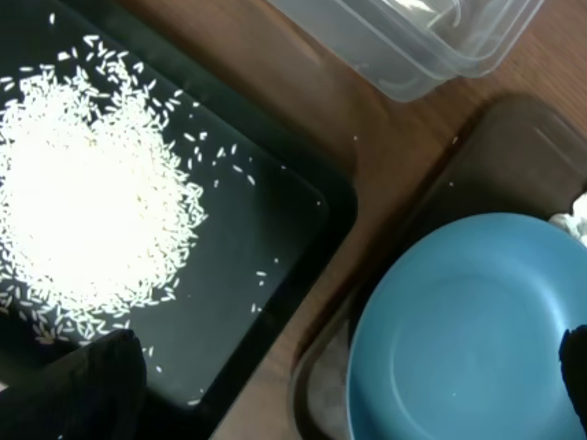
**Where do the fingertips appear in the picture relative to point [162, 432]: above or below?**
The fingertips appear above point [162, 432] in the picture.

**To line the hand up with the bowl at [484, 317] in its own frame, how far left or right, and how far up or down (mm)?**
To center the bowl at [484, 317] on the tool axis, the gripper moves 96 millimetres to the right and 147 millimetres down.

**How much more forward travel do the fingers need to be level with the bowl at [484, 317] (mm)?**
176 millimetres in the pointing direction.

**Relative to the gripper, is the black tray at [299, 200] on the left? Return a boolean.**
True

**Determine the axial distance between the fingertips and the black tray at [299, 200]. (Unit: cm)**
It's 19.2 centimetres.

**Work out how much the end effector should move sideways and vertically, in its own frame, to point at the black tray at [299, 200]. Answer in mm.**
It's 33 millimetres to the left and 61 millimetres down.

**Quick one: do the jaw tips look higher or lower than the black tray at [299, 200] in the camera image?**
In the camera image, the jaw tips appear lower than the black tray at [299, 200].

